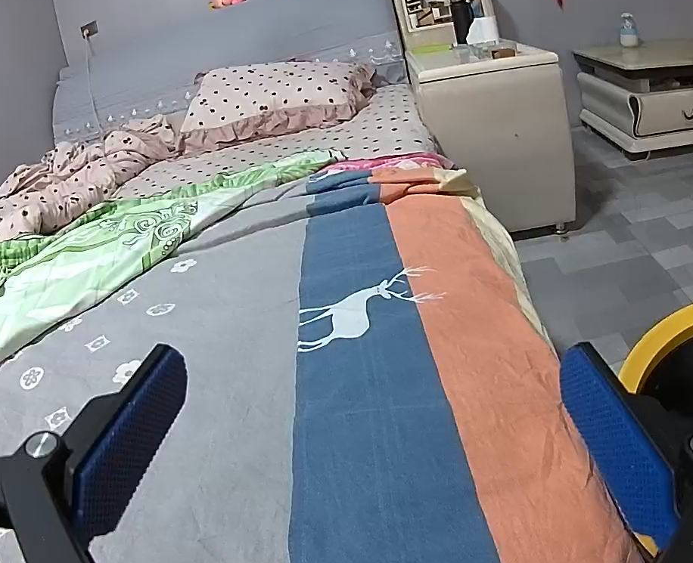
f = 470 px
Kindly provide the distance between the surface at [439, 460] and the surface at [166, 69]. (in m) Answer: 2.32m
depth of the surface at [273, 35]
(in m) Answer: 1.95m
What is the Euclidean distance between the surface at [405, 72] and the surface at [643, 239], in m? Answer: 1.24m
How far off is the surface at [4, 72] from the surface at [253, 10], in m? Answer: 1.45m
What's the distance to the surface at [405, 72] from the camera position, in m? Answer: 1.91m
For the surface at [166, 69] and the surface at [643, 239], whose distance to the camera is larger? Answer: The surface at [166, 69]
